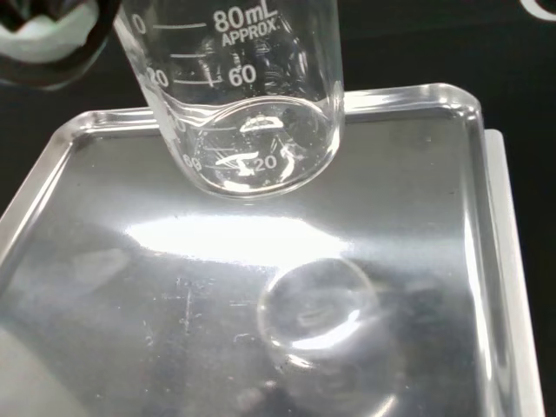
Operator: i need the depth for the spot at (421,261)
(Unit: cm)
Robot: 16.8
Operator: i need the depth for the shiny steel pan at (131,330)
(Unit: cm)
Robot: 17.6
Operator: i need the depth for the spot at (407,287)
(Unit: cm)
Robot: 16.3
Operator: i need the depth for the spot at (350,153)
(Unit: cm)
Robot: 20.6
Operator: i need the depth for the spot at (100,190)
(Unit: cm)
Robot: 22.5
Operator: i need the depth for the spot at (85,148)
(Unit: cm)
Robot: 24.4
